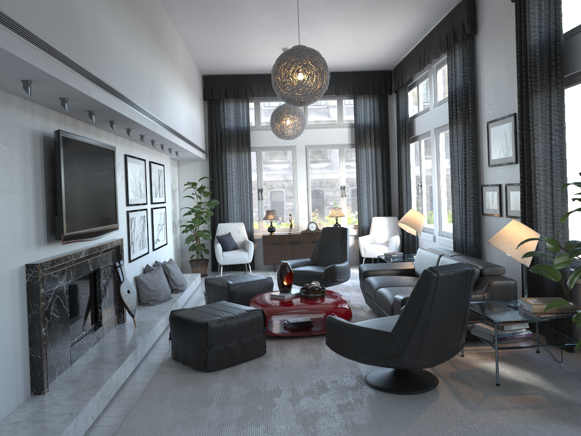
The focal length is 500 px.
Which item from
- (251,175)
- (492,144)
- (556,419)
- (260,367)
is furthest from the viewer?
(251,175)

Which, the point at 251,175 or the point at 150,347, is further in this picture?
the point at 251,175

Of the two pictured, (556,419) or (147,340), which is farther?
(147,340)

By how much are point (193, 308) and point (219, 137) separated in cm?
478

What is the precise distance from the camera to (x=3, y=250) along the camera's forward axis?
2677mm

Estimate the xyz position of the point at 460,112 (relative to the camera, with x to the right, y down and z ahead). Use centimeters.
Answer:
(191, -96, 564)

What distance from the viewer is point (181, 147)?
6262 millimetres

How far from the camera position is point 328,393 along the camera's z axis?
3.15 meters

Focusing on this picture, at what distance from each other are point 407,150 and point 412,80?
3.54ft

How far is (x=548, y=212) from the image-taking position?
389 cm

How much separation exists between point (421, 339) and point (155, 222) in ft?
13.6

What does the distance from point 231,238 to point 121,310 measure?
3580 millimetres

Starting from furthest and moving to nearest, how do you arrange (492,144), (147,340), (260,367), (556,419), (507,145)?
(492,144) > (507,145) > (147,340) > (260,367) > (556,419)

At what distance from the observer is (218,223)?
840cm

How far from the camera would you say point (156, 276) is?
214 inches

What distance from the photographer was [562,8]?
3949mm

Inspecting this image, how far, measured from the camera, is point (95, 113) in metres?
3.56

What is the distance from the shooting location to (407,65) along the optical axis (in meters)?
7.54

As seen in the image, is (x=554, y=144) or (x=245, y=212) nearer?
(x=554, y=144)

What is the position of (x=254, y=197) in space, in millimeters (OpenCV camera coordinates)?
(-617, -9, 8603)

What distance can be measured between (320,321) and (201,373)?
157 cm

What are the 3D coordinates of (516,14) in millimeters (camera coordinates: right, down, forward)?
(1963, -1595, 4377)

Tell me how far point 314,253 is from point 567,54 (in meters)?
3.67
